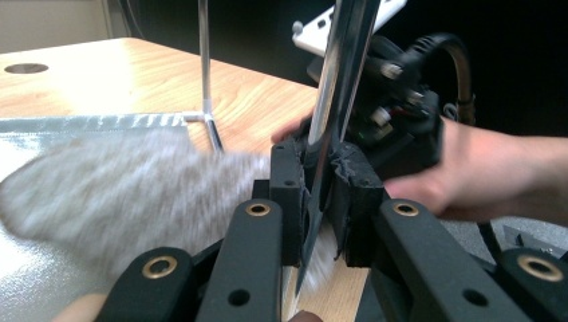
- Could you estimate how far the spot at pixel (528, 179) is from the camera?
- 6.7 in
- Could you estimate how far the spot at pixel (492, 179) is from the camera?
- 6.4 in
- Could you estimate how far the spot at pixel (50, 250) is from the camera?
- 7.1 in
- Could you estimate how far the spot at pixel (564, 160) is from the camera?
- 6.9 in
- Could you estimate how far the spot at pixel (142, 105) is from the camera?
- 14.4 in
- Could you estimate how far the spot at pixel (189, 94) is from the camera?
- 16.1 in
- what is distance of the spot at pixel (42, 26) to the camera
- 54.7 in
